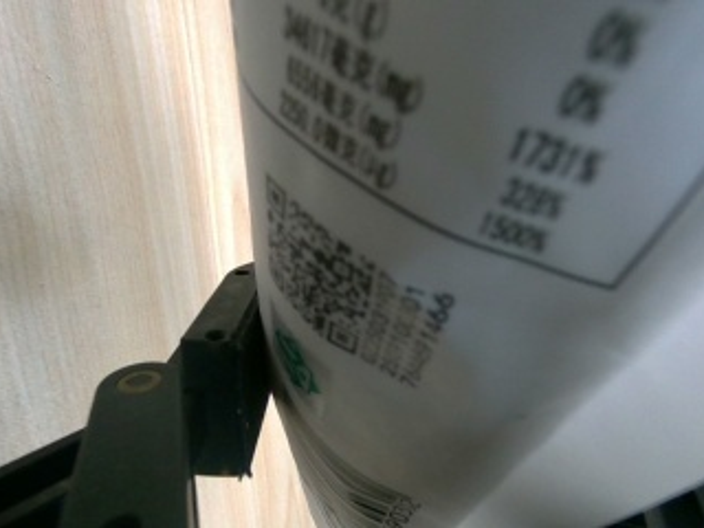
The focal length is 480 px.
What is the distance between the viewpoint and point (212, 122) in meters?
0.191

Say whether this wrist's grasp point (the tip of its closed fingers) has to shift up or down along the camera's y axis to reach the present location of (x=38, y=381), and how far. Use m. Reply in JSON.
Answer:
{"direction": "down", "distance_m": 0.025}

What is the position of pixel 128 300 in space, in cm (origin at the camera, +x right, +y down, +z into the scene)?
(-7.1, 1.2, 15.3)

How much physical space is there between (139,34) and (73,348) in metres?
0.102

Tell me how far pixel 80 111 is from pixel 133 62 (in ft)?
0.094

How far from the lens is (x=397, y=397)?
0.060 metres

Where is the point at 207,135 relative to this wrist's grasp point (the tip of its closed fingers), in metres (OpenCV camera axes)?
(-0.066, -0.057, 0.076)

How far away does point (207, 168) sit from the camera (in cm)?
18.9

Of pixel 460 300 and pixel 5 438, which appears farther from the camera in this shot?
pixel 5 438

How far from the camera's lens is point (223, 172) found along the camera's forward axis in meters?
0.198

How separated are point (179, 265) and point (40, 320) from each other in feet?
0.178

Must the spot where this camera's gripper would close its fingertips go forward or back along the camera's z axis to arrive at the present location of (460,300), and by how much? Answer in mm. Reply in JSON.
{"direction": "back", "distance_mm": 64}

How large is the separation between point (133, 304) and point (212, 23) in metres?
0.117

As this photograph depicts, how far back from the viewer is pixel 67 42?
0.131 meters

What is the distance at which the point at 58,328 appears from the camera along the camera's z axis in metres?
0.130

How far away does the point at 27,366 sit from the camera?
12.2cm

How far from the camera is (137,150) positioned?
0.155 m

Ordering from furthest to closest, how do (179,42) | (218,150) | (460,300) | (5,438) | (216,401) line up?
(218,150) > (179,42) > (5,438) > (216,401) > (460,300)

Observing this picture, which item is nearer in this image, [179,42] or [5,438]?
[5,438]

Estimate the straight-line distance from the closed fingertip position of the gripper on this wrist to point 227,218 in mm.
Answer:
110

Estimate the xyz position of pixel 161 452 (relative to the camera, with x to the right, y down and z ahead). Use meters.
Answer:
(-0.023, 0.023, 0.058)

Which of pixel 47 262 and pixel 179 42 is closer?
pixel 47 262

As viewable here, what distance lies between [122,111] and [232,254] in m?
0.073

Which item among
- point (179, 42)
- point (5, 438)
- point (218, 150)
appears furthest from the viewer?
point (218, 150)

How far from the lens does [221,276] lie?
198mm

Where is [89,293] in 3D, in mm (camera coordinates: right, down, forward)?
(-77, 9, 139)
